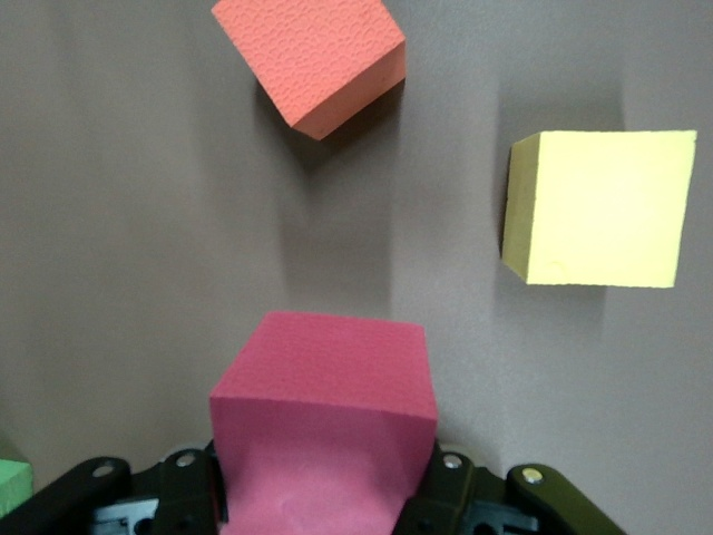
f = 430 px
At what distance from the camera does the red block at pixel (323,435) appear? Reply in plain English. 11.0 cm.
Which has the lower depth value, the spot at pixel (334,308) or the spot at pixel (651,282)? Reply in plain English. The spot at pixel (651,282) is closer.
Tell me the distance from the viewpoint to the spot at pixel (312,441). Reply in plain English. Close to 11.1 cm.
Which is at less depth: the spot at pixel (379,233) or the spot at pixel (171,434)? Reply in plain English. The spot at pixel (379,233) is in front.
